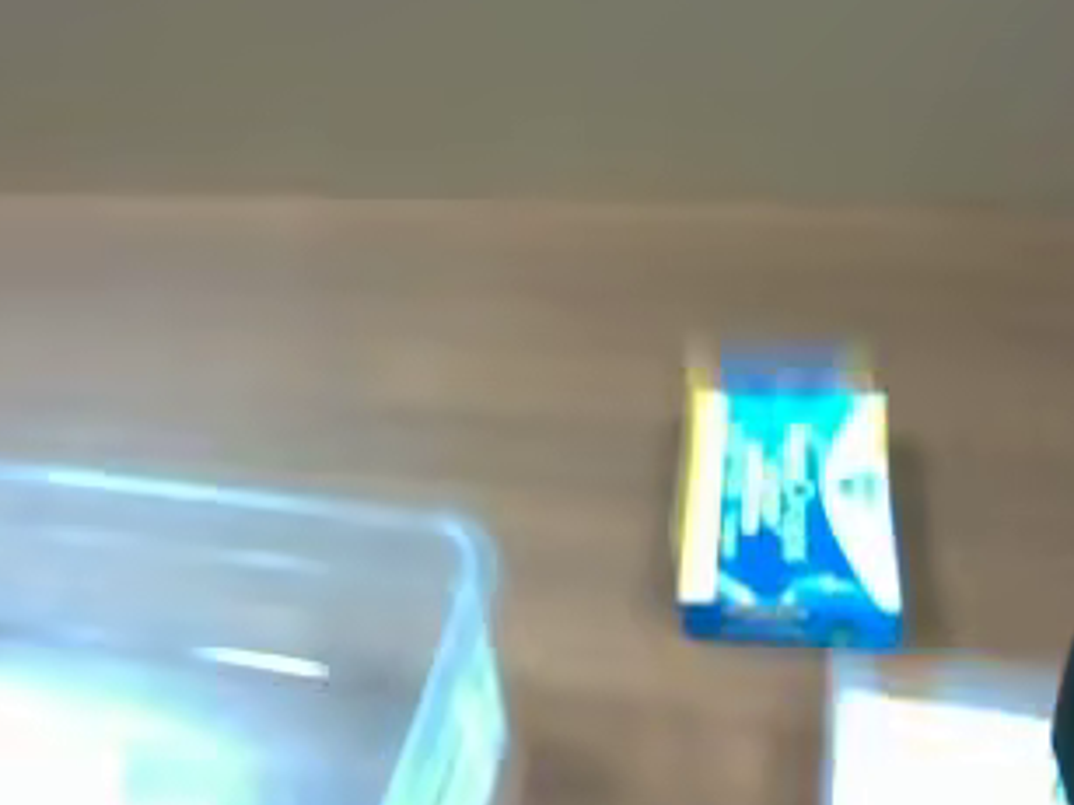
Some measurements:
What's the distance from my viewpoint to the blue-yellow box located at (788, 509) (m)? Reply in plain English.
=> It's roughly 0.460 m from the lens.
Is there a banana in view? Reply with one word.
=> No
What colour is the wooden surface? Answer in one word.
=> Brown
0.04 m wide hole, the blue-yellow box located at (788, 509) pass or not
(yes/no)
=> no
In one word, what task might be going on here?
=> Packing
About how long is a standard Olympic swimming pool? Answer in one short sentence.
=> An Olympic swimming pool is 50 metres long.
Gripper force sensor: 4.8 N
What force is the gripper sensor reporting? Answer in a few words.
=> 4.8 N
